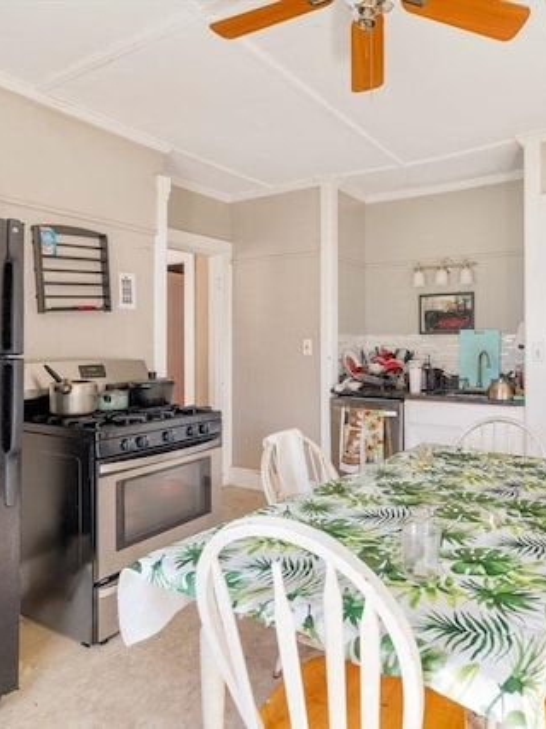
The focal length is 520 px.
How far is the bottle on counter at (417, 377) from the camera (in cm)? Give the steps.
Edges: (415, 360), (417, 394)
Physical span ≈ 26.1 cm
Span in the image = sqrt((417 - 415)^2 + (394 - 360)^2) = 34 px
Distance = focal length * physical span / span in the image = 520 * 26.1 / 34 = 399.2 cm
